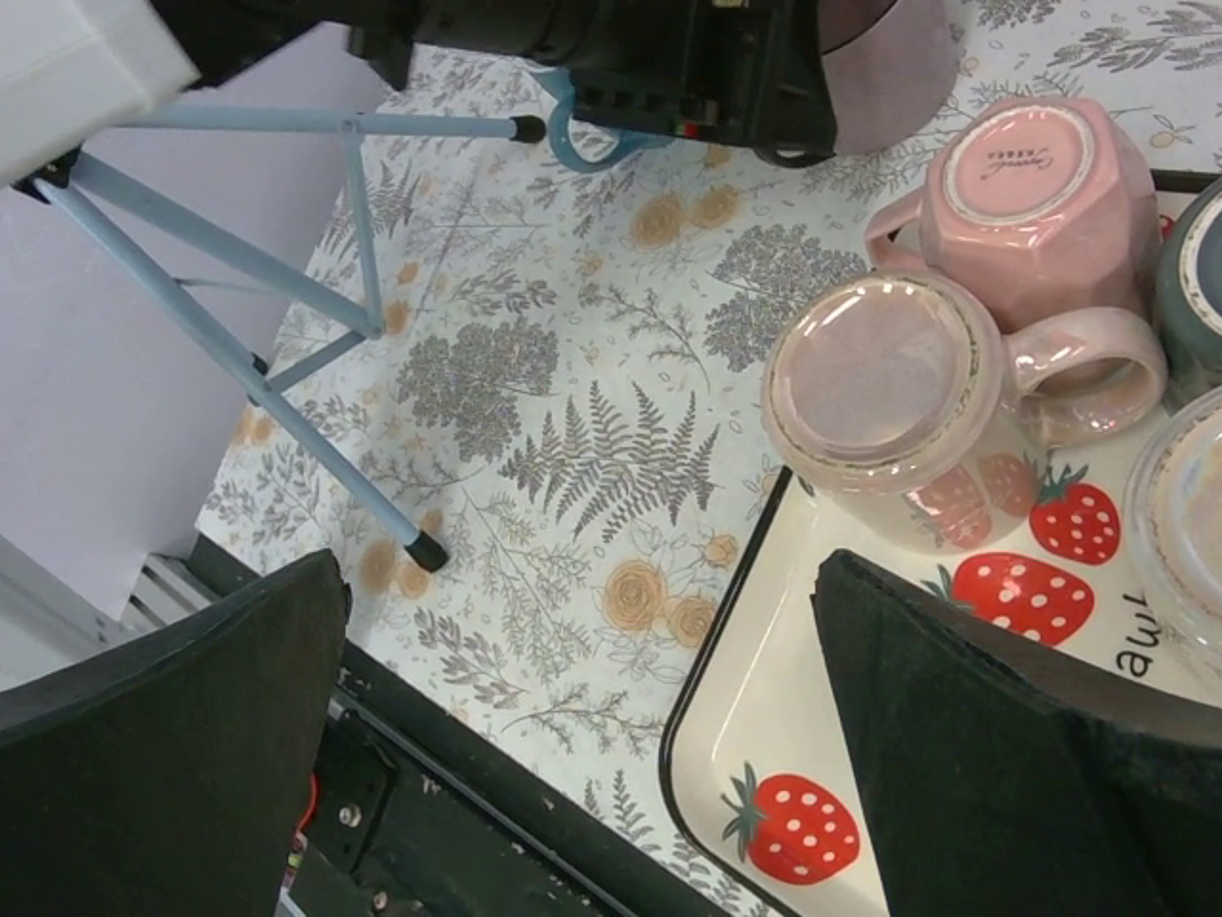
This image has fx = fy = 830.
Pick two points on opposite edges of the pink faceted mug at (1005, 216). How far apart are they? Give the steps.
Real size ≈ 10.9 cm
Edge pixels: (867, 234), (1155, 198)
Size in the image = √((1155 - 867)² + (234 - 198)²) = 290 px
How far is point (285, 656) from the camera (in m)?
0.119
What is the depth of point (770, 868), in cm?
36.4
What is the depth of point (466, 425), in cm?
57.5
